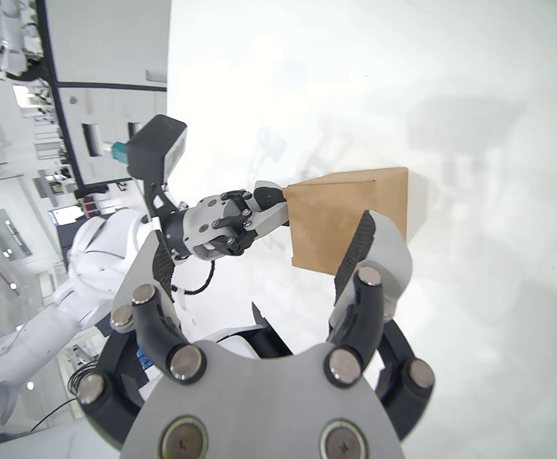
As seen in the photo, which lies farther from the camera: the surface at <451, 223> or the surface at <66, 209>? The surface at <66, 209> sits farther back.
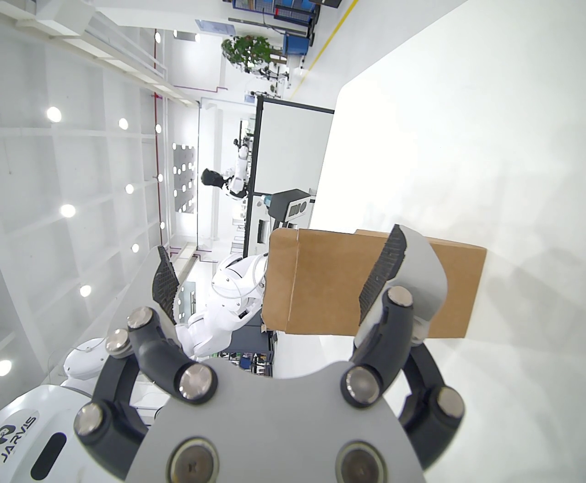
As seen in the photo, which lies farther from the camera: the surface at <305, 346> or the surface at <469, 407>? The surface at <305, 346> sits farther back.
